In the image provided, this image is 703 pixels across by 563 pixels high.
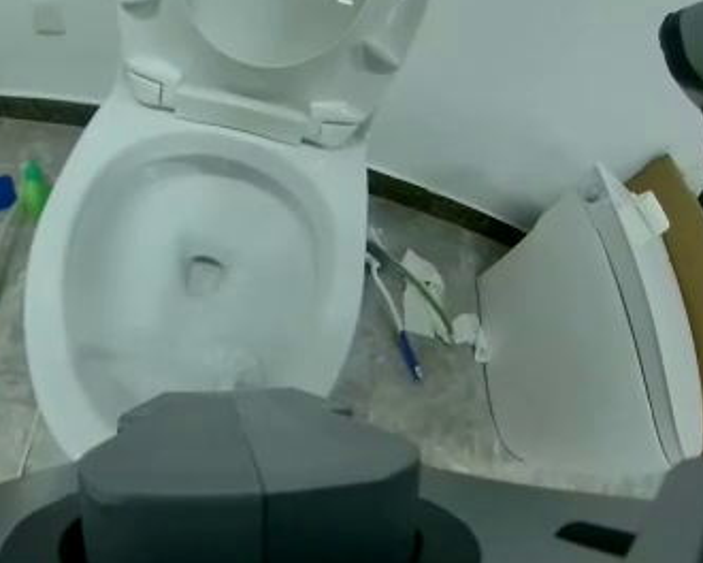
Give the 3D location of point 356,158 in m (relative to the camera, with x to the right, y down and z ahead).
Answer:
(0.014, -0.179, 0.469)

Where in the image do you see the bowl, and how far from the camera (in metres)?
(56, 288), 0.193 metres

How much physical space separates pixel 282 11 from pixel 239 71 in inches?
3.97

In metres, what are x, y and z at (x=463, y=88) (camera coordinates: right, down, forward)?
(0.310, -0.480, 0.786)

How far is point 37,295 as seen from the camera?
0.181m

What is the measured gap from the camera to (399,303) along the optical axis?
0.919 meters

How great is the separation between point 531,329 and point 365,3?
32.52 inches

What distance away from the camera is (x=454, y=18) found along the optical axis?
2.066 feet

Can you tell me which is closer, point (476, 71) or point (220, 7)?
point (220, 7)

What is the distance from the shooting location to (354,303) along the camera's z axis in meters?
0.347

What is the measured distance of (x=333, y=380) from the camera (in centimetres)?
29.6

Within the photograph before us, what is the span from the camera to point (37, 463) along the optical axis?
34.1 centimetres

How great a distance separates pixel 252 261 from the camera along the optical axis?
51.7 cm

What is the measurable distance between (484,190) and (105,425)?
3.930 ft

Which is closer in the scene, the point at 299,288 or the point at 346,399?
the point at 299,288

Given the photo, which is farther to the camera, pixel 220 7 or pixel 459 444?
pixel 459 444

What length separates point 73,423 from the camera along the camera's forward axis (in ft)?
0.530

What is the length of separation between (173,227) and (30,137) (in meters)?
0.742
